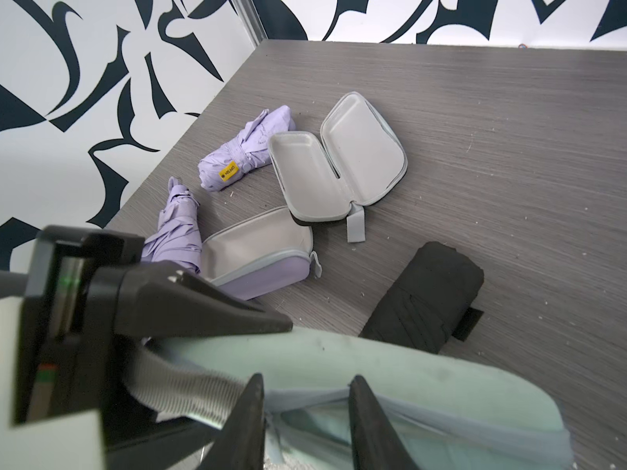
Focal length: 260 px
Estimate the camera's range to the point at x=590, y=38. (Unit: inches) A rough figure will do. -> 14 in
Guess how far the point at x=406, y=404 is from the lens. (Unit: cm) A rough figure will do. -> 9 cm
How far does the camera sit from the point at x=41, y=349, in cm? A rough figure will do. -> 9 cm
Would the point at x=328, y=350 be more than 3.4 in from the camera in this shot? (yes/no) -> Yes
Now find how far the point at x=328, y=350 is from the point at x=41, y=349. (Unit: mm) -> 102 mm
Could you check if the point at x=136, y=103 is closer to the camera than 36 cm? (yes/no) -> No
